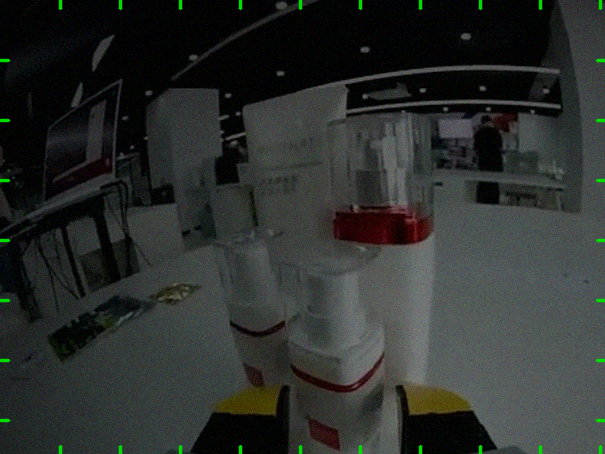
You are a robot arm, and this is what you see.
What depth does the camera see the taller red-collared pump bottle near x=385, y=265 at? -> The taller red-collared pump bottle near x=385, y=265 sits about 0.3 ft away.
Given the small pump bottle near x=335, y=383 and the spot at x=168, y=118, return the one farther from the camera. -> Farther: the spot at x=168, y=118
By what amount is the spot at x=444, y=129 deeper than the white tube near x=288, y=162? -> 14.2 ft behind.
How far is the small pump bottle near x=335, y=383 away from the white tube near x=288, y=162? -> Best guess: 0.3 ft.
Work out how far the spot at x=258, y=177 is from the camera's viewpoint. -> About 0.5 ft.
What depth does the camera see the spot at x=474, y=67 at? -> About 11.7 ft from the camera.
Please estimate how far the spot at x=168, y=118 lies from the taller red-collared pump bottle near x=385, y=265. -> It's about 15.7 ft.
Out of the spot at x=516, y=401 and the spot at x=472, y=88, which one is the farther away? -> The spot at x=472, y=88 is deeper.
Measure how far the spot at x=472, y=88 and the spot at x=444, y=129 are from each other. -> About 3.5 ft, straight-line.
